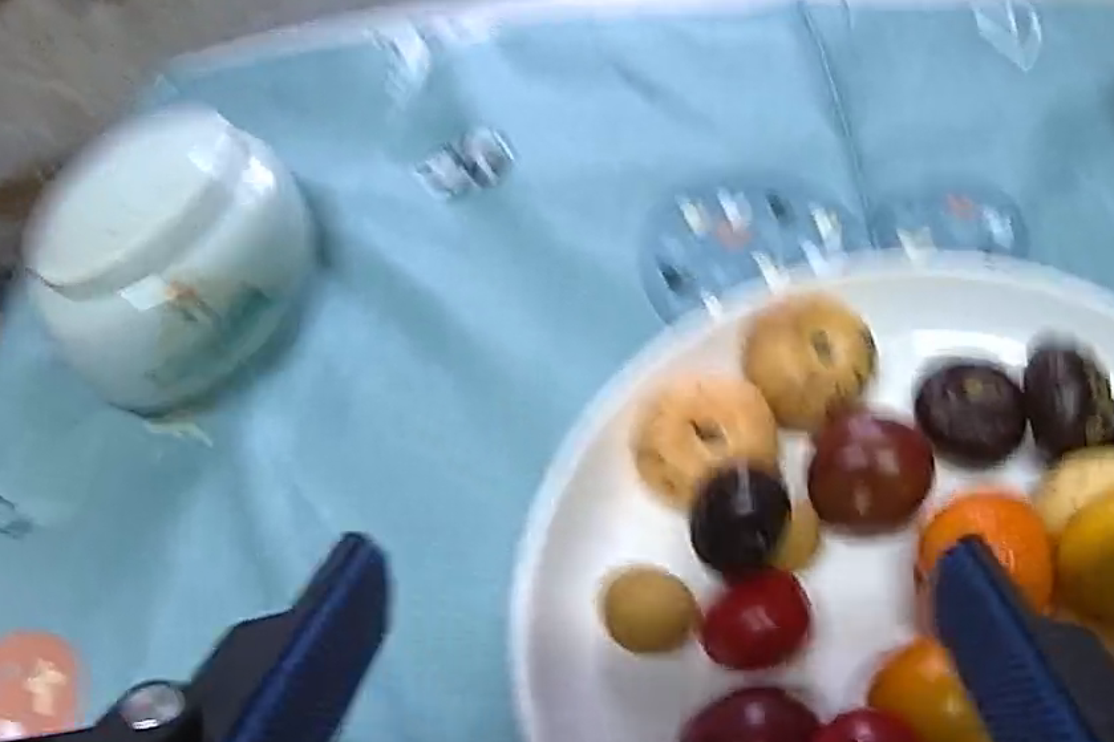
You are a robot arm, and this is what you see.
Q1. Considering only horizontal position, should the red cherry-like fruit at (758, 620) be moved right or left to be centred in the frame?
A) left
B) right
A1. A

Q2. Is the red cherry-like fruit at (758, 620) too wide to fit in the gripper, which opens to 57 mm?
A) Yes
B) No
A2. B

